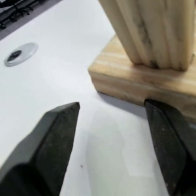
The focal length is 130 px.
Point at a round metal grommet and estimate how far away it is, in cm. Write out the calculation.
Pixel: (20, 54)
Edge pixels: (4, 64), (37, 44)
Size in pixels = sqrt((37 - 4)**2 + (64 - 44)**2) = 39 px
Real size ~ 7.1 cm
Depth = focal length * real size / size in pixels = 130 * 7.1 / 39 = 23.7 cm
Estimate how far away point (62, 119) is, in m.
0.071
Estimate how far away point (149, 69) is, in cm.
9.5
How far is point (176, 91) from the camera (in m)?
0.080
